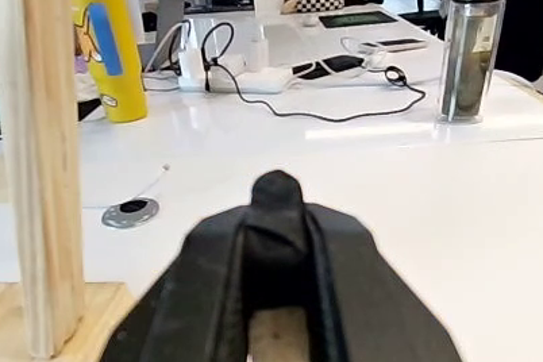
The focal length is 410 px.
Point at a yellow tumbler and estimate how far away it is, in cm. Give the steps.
Position in the image: (100, 7)
Opposite edges: (84, 57), (135, 45)
Apparent size = √((135 - 84)² + (57 - 45)²) = 52 px
Physical size ≈ 8.0 cm
Depth = focal length × physical size / apparent size = 410 × 8.0 / 52 = 63.1 cm
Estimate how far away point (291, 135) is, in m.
0.581
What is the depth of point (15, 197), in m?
0.205
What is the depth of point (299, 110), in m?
0.670
